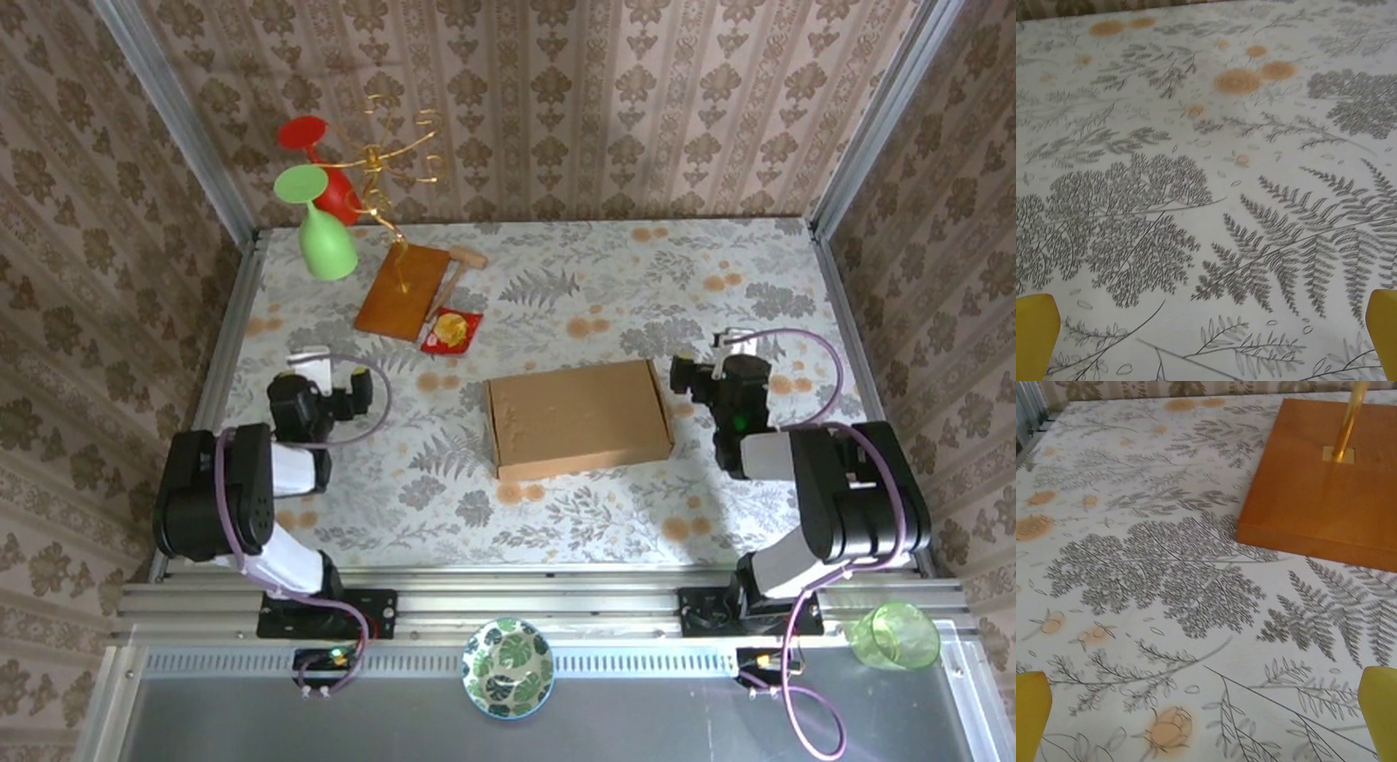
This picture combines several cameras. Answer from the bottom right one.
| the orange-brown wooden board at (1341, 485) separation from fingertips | 19.3 centimetres |
